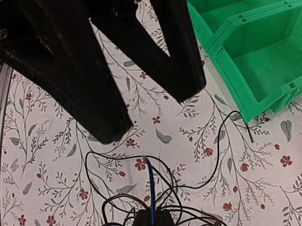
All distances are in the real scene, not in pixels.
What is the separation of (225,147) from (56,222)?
0.27 metres

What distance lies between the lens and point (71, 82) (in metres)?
0.06

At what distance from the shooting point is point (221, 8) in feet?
1.26

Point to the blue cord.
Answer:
(152, 192)

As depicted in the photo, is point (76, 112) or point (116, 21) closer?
point (76, 112)

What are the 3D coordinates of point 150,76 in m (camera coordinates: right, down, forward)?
(0.000, -0.017, 0.103)

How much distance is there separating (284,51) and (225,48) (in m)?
0.12

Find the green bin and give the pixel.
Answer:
(267,60)

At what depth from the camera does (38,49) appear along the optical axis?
7.8 centimetres

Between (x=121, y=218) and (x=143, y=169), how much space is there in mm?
74

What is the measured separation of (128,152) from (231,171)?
0.14 metres

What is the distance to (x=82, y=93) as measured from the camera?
6.1cm

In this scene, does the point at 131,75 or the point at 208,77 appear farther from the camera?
the point at 131,75

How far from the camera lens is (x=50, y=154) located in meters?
0.34

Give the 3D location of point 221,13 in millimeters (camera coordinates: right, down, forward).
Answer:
(135, -189, 379)

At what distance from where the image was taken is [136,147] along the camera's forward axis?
31.4 centimetres

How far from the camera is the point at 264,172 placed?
0.26 m

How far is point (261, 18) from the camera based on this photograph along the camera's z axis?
26.5 cm

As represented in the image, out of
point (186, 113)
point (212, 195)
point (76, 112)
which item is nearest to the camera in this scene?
point (76, 112)
